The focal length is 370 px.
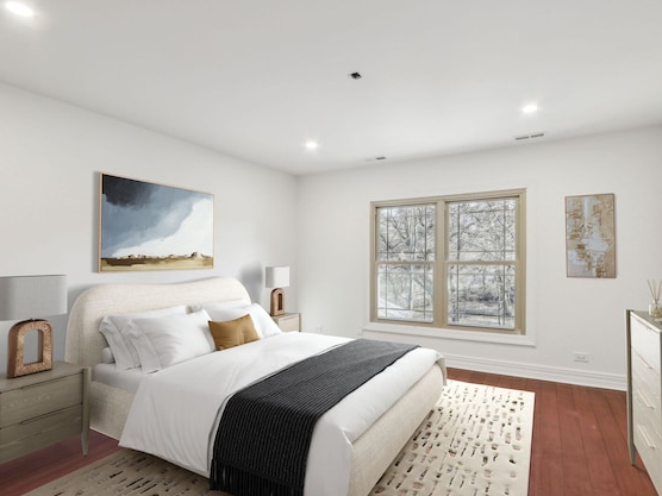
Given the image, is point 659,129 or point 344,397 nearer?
point 344,397

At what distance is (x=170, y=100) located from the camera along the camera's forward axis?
314 centimetres

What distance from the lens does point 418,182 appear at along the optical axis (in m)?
4.95

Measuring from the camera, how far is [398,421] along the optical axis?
238 cm

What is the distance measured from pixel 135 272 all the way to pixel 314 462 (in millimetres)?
2671

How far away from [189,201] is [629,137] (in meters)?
4.68

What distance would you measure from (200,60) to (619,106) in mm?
3426

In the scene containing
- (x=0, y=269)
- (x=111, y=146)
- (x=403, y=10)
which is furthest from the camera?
(x=111, y=146)

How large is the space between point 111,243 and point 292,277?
2796mm

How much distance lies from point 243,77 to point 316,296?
3.60 meters

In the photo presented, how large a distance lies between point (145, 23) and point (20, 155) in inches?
63.9

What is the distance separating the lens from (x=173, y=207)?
157 inches

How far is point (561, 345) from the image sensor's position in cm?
402

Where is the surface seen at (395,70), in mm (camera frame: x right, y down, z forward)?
(456, -1238, 2584)

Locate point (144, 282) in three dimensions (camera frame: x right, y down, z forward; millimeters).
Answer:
(-1825, 339, 3748)

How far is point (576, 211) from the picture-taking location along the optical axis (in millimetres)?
3943

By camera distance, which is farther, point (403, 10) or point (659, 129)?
point (659, 129)

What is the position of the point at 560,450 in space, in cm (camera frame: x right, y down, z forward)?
(165, 145, 261)

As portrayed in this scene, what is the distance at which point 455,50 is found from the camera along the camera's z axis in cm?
231

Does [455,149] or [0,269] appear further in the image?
[455,149]

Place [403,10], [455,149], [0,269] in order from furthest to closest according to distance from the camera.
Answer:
[455,149] > [0,269] > [403,10]

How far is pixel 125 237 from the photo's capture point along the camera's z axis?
3568mm

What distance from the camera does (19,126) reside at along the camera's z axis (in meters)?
2.91
